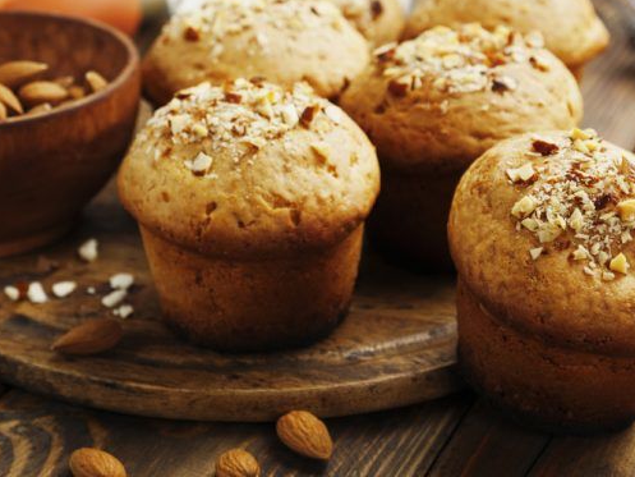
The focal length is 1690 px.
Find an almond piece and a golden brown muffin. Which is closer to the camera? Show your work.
Almond piece: at (90, 338), depth ≈ 45.6 cm
Golden brown muffin: at (576, 278), depth ≈ 41.3 cm
Compare the depths: 41.3 < 45.6
Closer: golden brown muffin
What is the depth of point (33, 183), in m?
0.487
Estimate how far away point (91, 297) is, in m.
0.485
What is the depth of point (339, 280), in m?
0.464
